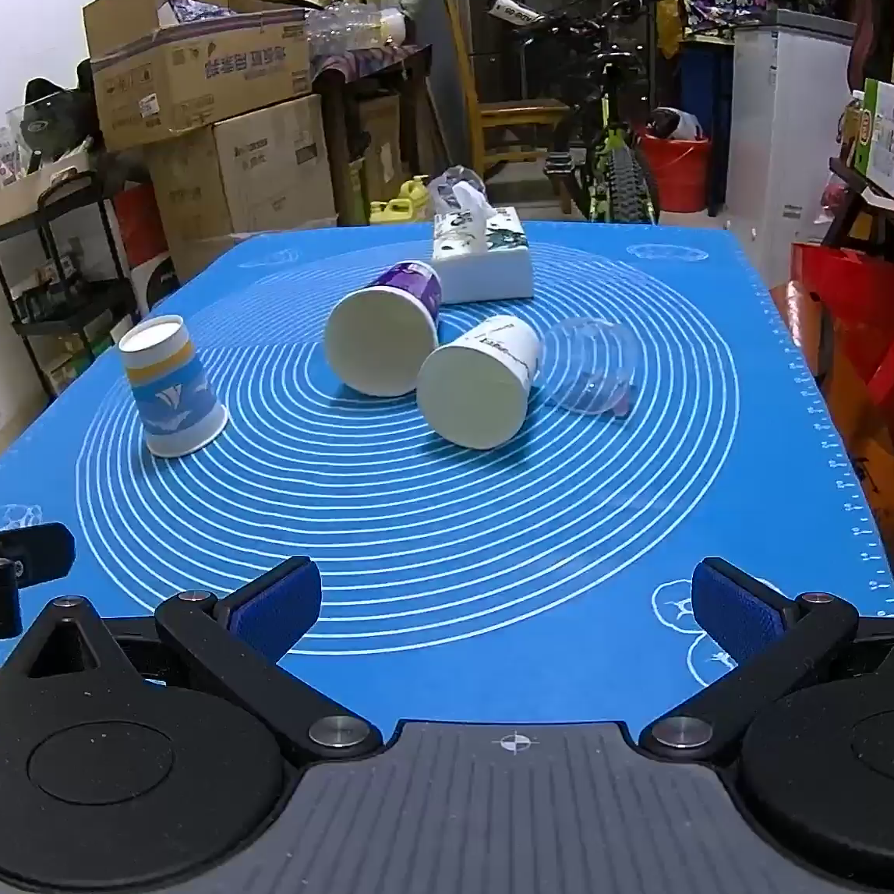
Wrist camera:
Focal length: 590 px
**Looking at the white paper cup at (475, 382), would the white tissue box at (471, 273) have to come closer to the camera or go farther from it to end up there?
(A) closer (B) farther**
A

**What is the camera-frame offset (left/right, up/down, forward/back) of the purple cup at (384, 329) relative to the white tissue box at (471, 273)?
(A) right by 2.0 in, then up by 2.8 in, then back by 4.8 in (B) left by 2.0 in, then up by 2.8 in, then back by 4.8 in (C) right by 2.0 in, then down by 2.8 in, then back by 4.8 in (D) left by 2.0 in, then down by 2.8 in, then back by 4.8 in**
D

**With the gripper camera view in mind, would the white paper cup at (475, 382) be wider than 4.8 in?
(A) No (B) Yes**
A

